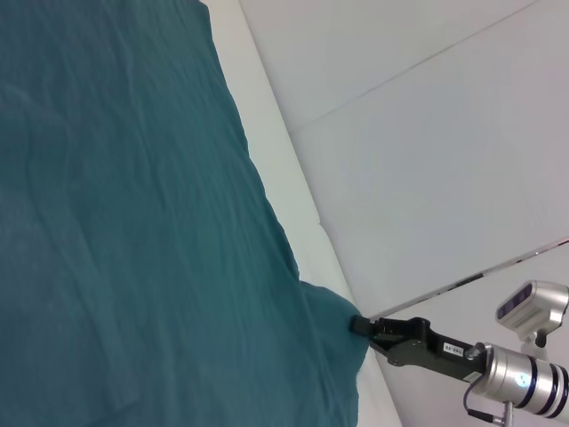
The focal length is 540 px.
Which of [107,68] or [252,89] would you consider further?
[252,89]

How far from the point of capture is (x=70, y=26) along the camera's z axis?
395 mm

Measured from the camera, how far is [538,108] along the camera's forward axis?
2.708ft

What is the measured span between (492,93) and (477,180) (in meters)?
0.141

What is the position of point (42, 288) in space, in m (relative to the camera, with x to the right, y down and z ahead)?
(-0.109, 0.033, 0.251)

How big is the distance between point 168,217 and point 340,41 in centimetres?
72.5

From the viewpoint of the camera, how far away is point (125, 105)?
1.375 ft

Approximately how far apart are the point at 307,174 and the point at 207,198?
51.9 cm

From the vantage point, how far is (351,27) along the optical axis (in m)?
1.011

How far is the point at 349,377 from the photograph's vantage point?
1.938 feet

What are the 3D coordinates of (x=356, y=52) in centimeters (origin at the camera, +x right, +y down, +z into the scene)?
(14.1, -30.0, 99.5)

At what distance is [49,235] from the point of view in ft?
0.891

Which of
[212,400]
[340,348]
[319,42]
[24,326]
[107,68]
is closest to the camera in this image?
[24,326]

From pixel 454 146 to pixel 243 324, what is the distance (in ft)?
1.871

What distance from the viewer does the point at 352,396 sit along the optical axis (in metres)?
0.581

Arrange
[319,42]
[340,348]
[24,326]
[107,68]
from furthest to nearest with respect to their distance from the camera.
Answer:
[319,42] > [340,348] > [107,68] > [24,326]

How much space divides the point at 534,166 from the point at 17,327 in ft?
2.527

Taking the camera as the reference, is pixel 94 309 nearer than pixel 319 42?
Yes

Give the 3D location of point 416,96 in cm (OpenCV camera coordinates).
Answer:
(23.3, -20.4, 92.2)

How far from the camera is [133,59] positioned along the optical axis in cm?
47.5

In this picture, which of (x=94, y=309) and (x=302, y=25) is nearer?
(x=94, y=309)

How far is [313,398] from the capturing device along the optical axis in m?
0.481

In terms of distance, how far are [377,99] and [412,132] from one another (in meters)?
0.095
